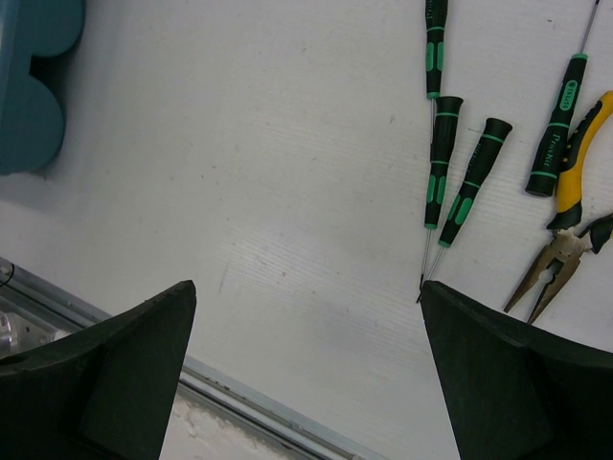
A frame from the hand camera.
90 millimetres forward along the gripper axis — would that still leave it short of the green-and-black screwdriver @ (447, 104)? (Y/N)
Y

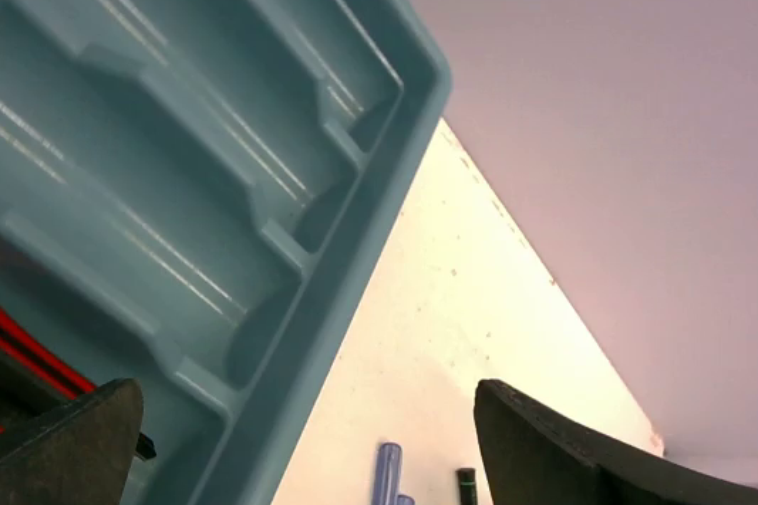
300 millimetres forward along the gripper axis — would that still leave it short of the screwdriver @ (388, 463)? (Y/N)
N

